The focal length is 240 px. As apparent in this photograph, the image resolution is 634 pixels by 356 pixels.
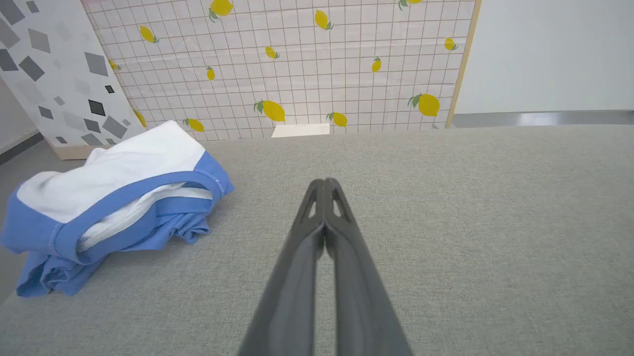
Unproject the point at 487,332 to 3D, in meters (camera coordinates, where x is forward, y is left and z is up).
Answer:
(0.178, -0.132, -0.125)

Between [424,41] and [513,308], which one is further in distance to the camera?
[424,41]

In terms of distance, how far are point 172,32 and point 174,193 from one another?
789 mm

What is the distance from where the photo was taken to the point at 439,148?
380 millimetres

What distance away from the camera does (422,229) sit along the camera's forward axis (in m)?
0.252

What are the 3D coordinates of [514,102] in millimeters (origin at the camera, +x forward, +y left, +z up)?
(1045, -885, 301)

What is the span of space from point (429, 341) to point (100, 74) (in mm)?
1217

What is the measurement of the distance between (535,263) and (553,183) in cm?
14.5

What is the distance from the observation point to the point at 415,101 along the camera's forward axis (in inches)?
35.07

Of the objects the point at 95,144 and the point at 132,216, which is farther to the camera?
the point at 95,144

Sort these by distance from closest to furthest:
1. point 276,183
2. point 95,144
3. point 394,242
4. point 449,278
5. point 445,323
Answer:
point 445,323 < point 449,278 < point 394,242 < point 276,183 < point 95,144

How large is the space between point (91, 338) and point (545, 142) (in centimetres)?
63.2

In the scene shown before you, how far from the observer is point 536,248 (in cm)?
22.5

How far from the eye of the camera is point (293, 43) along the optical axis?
789 mm

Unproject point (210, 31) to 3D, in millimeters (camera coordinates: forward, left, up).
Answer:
(775, 344, 452)

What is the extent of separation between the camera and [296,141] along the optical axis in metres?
0.441

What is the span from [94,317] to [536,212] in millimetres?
461

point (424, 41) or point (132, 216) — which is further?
point (424, 41)

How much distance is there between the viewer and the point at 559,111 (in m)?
1.053

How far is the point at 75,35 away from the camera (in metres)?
0.780

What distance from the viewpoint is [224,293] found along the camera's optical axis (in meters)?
0.218

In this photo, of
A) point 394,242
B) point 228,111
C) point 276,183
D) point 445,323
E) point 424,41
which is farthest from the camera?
point 228,111

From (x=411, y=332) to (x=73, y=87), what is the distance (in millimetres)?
1322
